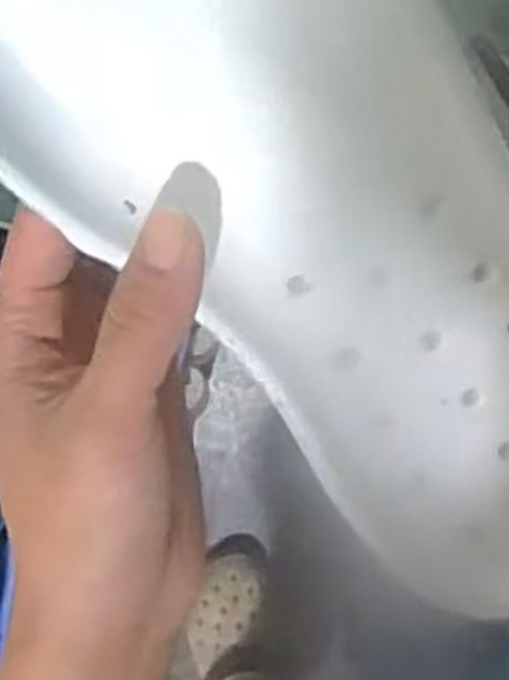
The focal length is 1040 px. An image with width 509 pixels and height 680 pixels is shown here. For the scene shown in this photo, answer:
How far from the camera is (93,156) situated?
10.72 inches

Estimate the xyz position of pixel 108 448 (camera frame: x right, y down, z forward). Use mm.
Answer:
(-36, 26, 264)

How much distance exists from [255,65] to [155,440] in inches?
3.98

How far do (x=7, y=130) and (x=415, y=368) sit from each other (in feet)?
0.452

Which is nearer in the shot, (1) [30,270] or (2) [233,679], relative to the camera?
(1) [30,270]

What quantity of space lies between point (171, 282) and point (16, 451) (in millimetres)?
60

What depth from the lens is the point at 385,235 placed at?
29.8 cm

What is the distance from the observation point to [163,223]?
0.265 m

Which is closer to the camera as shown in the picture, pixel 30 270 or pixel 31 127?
pixel 31 127

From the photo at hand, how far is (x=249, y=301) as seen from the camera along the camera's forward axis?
11.50 inches

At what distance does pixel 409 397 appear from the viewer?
0.318 m

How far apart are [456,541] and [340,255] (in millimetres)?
101

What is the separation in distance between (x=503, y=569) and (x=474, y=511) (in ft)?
0.073

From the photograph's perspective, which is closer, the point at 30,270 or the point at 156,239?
the point at 156,239

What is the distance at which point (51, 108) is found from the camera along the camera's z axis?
0.265 metres

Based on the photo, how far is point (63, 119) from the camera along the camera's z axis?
26.7cm

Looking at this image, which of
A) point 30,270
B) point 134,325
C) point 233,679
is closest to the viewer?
point 134,325

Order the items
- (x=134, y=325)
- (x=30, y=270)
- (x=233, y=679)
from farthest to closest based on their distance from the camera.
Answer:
(x=233, y=679), (x=30, y=270), (x=134, y=325)

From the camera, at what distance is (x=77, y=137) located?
270mm

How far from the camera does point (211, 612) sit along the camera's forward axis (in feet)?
4.101

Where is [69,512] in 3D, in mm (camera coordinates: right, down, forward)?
(-46, 42, 274)

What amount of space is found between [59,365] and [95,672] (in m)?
0.082

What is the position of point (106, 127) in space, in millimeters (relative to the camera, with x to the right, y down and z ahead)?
(-39, -56, 271)
